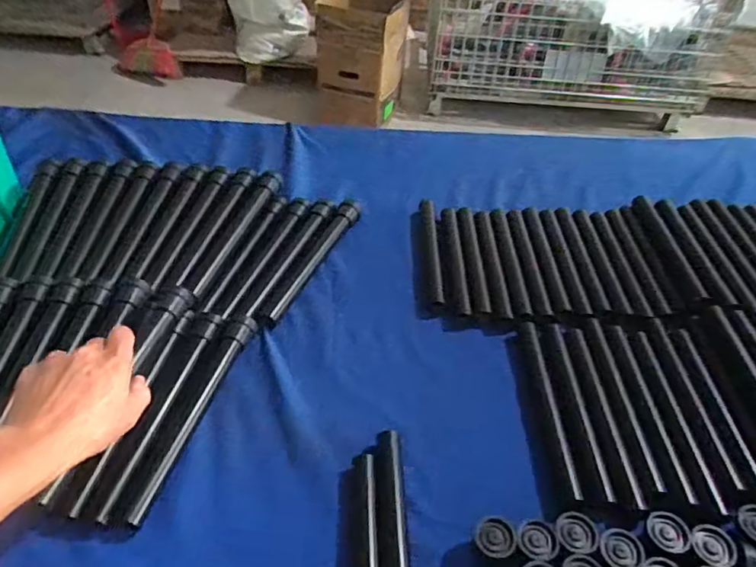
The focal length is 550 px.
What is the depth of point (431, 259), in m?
0.776
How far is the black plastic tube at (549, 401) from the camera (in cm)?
60.3
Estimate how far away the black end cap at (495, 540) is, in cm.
49.1
